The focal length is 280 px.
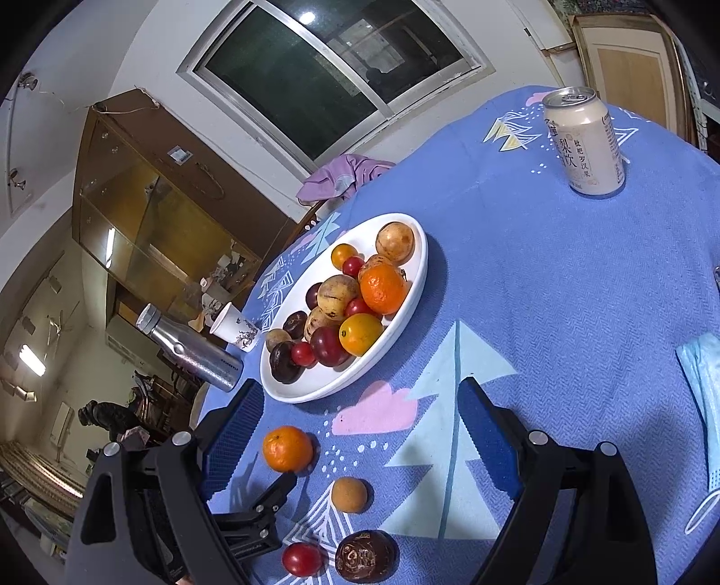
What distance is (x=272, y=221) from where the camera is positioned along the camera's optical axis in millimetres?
1433

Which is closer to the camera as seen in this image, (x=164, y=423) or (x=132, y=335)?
(x=164, y=423)

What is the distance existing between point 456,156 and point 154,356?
4.918 meters

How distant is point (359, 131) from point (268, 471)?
4.958ft

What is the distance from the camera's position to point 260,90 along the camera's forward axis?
3.676 ft

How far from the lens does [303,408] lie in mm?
287

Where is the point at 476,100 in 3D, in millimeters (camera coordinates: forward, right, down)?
(935, 530, -956)

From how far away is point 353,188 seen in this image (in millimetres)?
1074

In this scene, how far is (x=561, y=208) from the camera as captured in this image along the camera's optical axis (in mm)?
194

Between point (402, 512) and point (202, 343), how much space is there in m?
0.432

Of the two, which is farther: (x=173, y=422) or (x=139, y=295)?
(x=173, y=422)

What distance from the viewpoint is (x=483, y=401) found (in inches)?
3.69

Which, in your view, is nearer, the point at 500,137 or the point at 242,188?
the point at 500,137

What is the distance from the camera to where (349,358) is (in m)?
0.265

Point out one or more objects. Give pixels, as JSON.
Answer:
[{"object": "plate", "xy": [311, 389]}, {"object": "red fruit", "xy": [303, 559]}, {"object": "blue face mask", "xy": [702, 405]}]

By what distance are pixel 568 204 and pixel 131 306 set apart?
185.43 inches

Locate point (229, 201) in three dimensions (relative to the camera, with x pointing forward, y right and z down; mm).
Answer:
(1222, -674, -536)

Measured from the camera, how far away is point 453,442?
158mm
